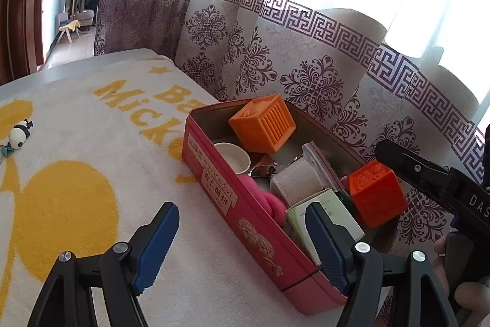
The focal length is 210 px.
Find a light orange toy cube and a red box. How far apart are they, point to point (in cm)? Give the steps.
Light orange toy cube: pixel (264, 125), depth ≈ 23.8 cm
Red box: pixel (290, 270), depth ≈ 13.7 cm
Offset in the image plane ≈ 11.9 cm
Depth offset = 23.8 - 13.7 = 10.1 cm
Distance = √(offset in the image plane² + depth offset²) = √(11.9² + 10.1²) = 15.6 cm
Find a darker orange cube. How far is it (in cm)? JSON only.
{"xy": [378, 197], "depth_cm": 17.6}
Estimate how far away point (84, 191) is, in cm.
17.4
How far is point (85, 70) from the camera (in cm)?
36.9
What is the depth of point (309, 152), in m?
0.193
